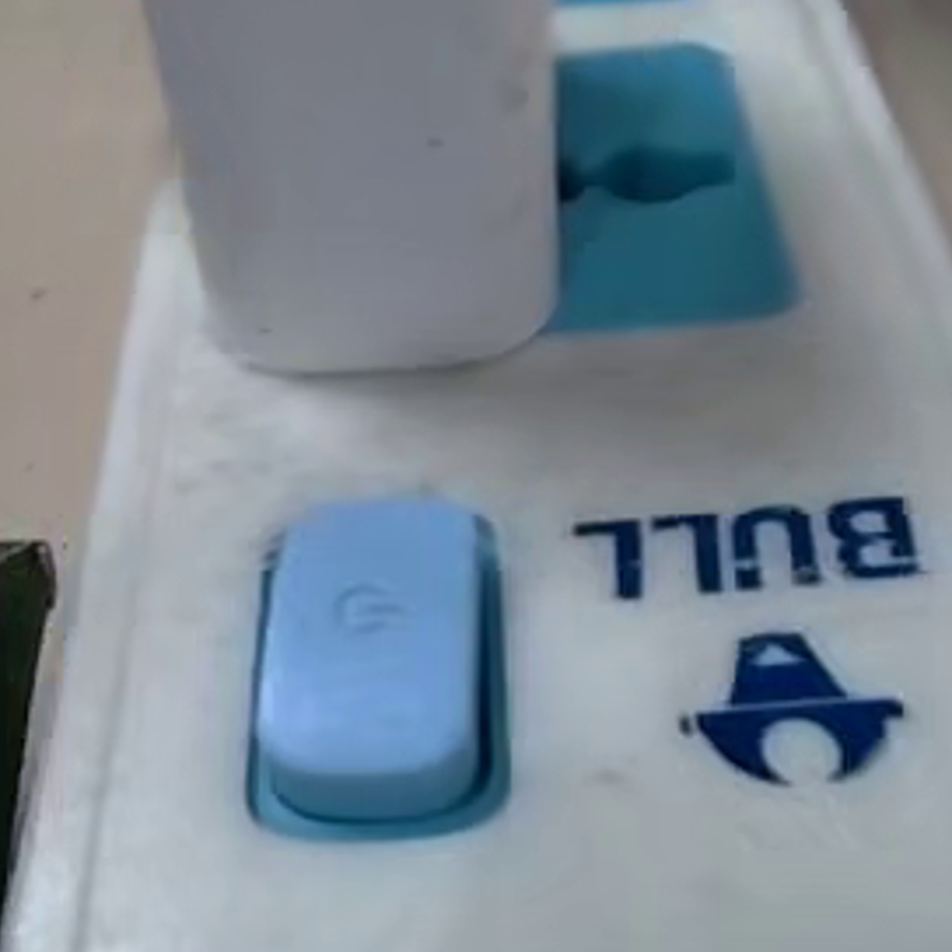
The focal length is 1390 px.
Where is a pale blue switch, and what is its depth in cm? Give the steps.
Position in the image: (372, 649)
Endpoints: (260, 661), (481, 661)
Span in pixels = 481 − 260 = 221 px
Physical span ≈ 1.1 cm
Depth = focal length × physical span / span in pixels = 1390 × 1.1 / 221 = 6.9 cm
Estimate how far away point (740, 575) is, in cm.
7.4
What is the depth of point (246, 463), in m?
0.085
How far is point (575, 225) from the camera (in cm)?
9.4
